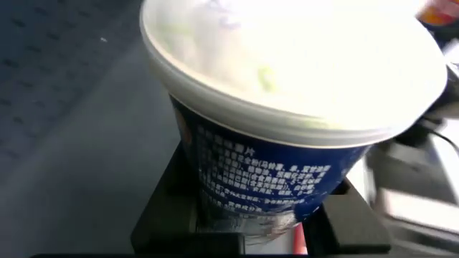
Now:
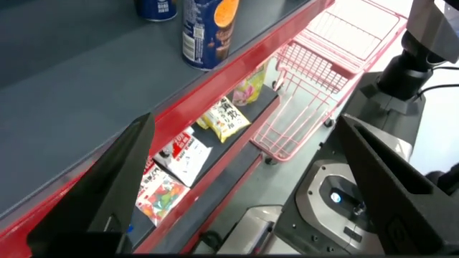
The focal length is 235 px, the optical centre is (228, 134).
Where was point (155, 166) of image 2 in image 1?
out of view
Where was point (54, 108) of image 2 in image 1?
out of view
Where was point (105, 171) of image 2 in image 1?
on the gripper
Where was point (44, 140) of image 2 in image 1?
out of view
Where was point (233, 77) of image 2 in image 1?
out of view
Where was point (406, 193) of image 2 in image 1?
on the gripper
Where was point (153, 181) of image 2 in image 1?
out of view
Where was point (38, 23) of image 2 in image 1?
out of view
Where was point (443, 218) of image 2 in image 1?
on the gripper
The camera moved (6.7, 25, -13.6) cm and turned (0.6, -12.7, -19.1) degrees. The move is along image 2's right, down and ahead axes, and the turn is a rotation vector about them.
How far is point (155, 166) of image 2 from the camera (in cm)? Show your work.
Match in image 1: out of view, so can't triangulate
Depth by eye: about 62.4 cm
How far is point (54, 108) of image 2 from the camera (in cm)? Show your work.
Match in image 1: out of view, so can't triangulate
Depth by eye: about 25.8 cm
